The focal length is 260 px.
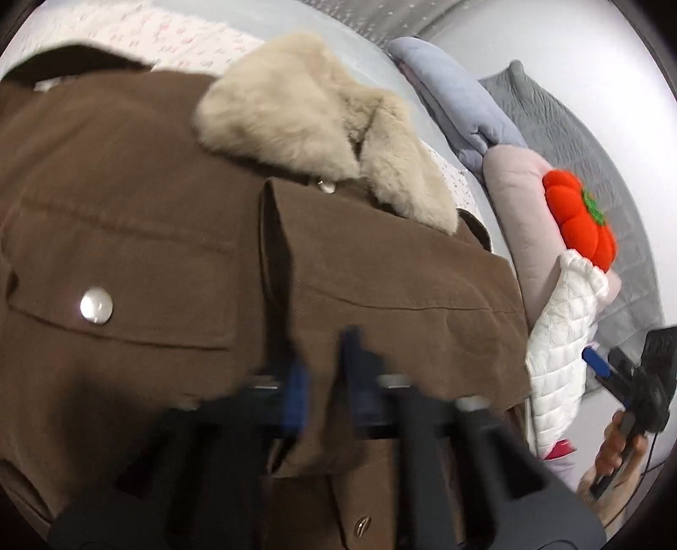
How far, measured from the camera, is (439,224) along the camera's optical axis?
0.219 metres

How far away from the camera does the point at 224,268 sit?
0.106 metres

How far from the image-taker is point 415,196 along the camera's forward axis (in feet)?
0.671

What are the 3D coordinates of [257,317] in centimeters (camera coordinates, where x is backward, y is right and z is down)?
(-10.6, -3.1, 1.9)

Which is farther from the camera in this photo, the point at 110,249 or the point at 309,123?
the point at 309,123

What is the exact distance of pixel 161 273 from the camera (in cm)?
8.8

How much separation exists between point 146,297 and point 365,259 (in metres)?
0.108

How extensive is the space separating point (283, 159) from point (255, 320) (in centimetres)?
9.2

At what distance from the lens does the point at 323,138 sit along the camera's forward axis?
0.488 feet

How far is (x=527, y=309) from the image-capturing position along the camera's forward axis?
494 millimetres

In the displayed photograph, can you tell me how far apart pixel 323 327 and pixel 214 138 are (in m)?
0.113

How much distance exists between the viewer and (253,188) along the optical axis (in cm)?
12.9

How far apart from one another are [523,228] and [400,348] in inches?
25.40

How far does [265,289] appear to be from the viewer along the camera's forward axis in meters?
0.113

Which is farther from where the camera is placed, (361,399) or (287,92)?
(287,92)

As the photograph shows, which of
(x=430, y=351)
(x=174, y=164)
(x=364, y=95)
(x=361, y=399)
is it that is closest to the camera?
(x=361, y=399)

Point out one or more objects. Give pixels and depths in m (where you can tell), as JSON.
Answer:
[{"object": "pink pillow", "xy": [516, 211], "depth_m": 0.563}, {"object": "white quilted garment", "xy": [558, 338]}, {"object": "folded grey-blue blanket", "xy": [457, 105], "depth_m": 0.637}, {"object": "brown jacket", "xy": [148, 203], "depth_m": 0.092}, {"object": "orange pumpkin plush", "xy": [580, 220]}, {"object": "beige fur collar", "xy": [313, 123], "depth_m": 0.143}]

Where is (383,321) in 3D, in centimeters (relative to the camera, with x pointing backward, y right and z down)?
(-13.1, 2.8, 2.5)
